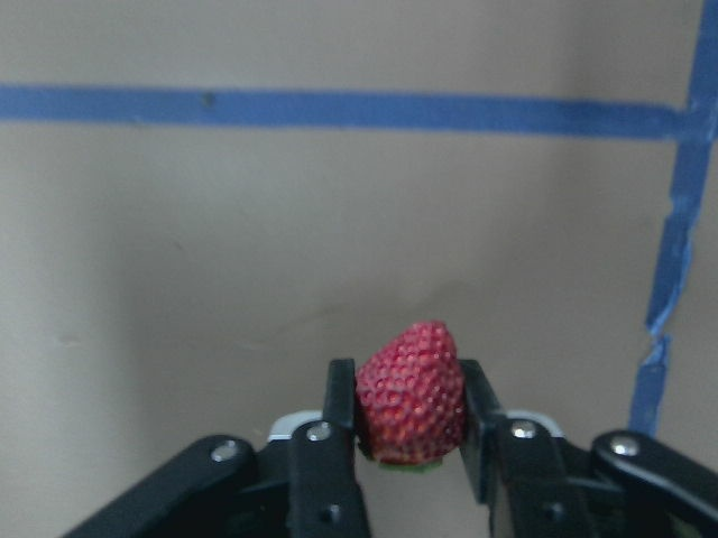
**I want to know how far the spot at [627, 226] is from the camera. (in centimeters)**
15.3 centimeters.

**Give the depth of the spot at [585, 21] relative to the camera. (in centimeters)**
It's roughly 13.9 centimeters from the lens.

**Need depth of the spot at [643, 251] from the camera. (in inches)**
Looks like 6.1 inches.

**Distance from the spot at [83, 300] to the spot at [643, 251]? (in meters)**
I get 0.171 meters.

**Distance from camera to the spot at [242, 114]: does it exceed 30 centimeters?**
nope

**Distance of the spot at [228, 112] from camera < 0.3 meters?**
yep

